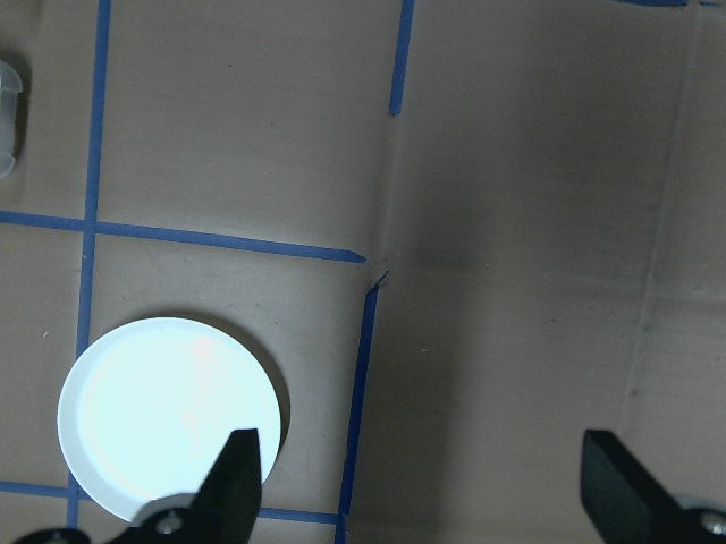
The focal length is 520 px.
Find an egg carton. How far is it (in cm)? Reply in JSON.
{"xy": [7, 119], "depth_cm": 41.7}
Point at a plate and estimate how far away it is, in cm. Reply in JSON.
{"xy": [171, 419], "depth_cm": 44.8}
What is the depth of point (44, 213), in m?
0.43
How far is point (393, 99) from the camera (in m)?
0.42
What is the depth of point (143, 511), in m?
0.45
